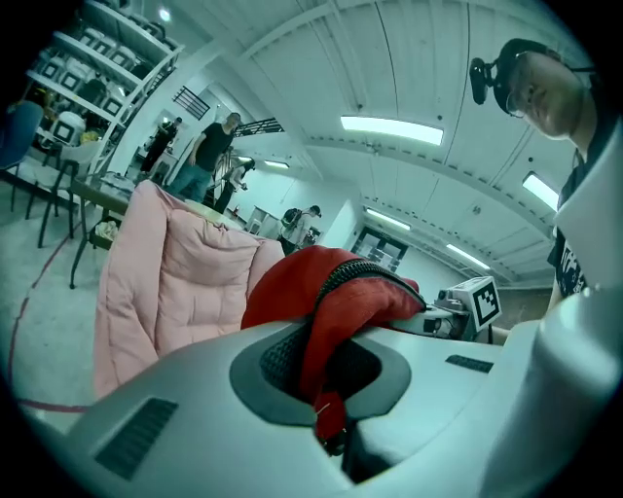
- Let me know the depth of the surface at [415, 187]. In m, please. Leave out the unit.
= 2.44
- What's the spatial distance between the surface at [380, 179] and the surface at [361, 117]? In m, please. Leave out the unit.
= 1.84
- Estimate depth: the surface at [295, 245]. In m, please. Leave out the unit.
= 3.03
